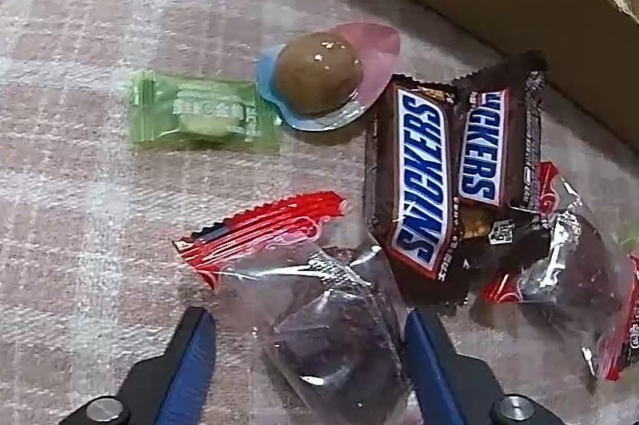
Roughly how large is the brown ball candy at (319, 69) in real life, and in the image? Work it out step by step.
Physical size ≈ 2.8 cm
Edge pixels: (285, 101), (348, 43)
Size in the image = √((348 - 285)² + (101 - 43)²) = 86 px
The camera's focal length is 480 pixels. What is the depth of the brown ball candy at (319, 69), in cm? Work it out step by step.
Depth = focal length · physical size / size in the image = 480 · 2.8 / 86 = 15.6 cm
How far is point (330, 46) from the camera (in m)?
0.145
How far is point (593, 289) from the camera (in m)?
0.139
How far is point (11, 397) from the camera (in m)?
0.099
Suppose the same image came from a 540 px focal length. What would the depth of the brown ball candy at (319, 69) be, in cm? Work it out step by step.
Depth = focal length · physical size / size in the image = 540 · 2.8 / 86 = 17.6 cm
